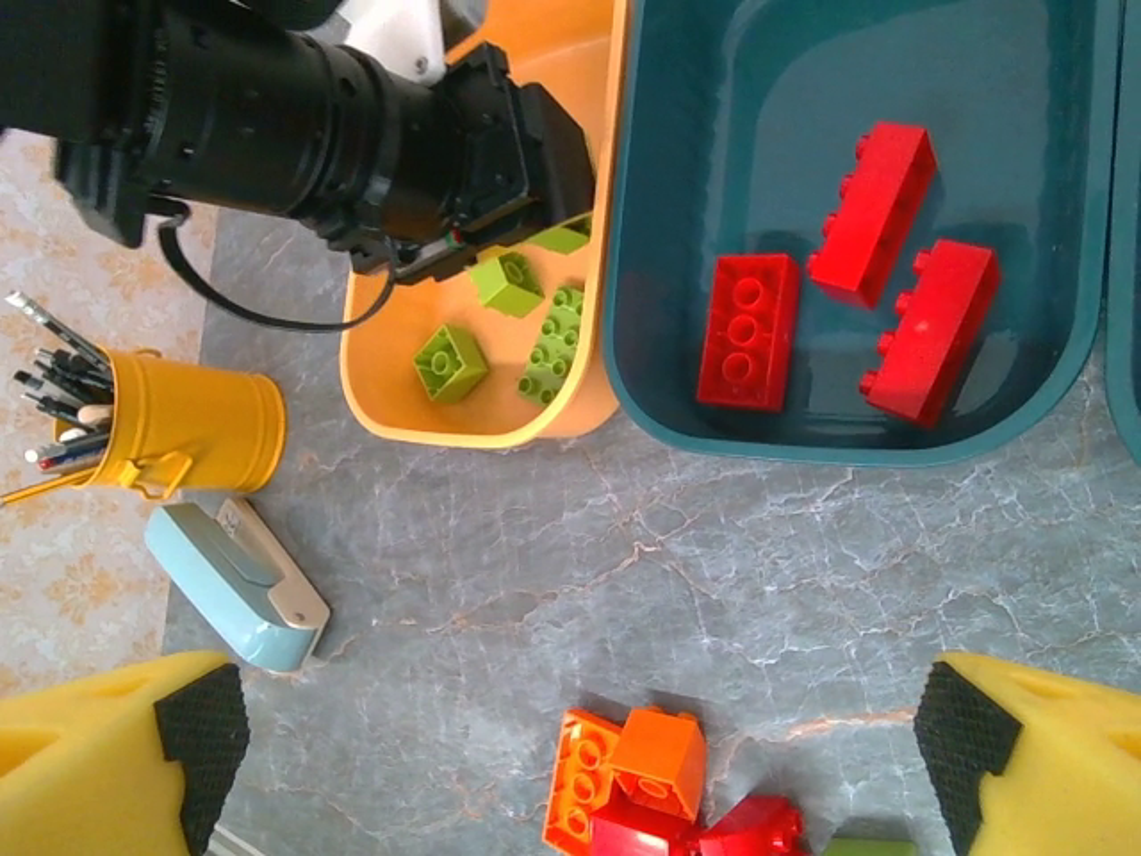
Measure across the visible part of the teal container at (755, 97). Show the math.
Actual size ≈ 16.7 cm
Opposite edges: (614, 209), (1105, 240)
Apparent size = √((1105 - 614)² + (240 - 209)²) = 492 px
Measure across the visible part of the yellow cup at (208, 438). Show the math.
Actual size ≈ 11.1 cm
Opposite edges: (115, 419), (281, 454)
Apparent size = √((281 - 115)² + (454 - 419)²) = 170 px
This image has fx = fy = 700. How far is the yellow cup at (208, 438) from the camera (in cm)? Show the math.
Distance from the camera = focal length · actual size / apparent size = 700 · 11.1 / 170 = 45.7 cm
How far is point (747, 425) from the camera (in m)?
0.300
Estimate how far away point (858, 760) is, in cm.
27.2
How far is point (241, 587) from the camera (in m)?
0.439
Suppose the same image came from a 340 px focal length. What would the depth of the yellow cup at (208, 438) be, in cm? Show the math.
Distance from the camera = focal length · actual size / apparent size = 340 · 11.1 / 170 = 22.2 cm
